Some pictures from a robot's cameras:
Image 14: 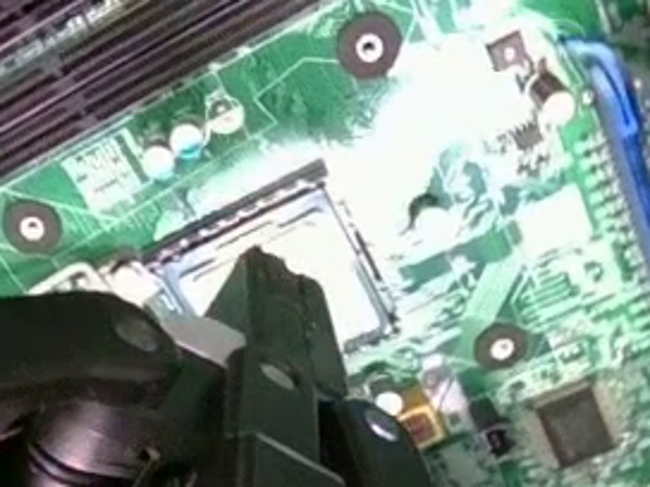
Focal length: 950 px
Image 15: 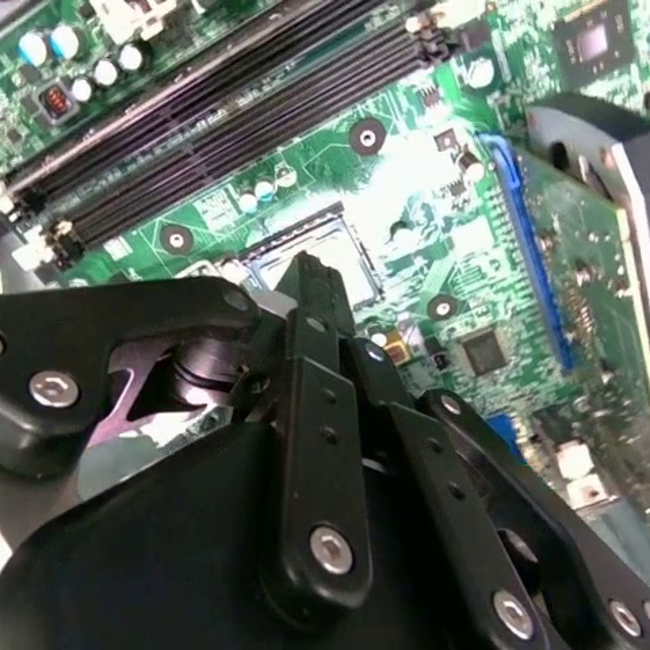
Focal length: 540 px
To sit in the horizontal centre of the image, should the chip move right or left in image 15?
left
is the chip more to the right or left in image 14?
right
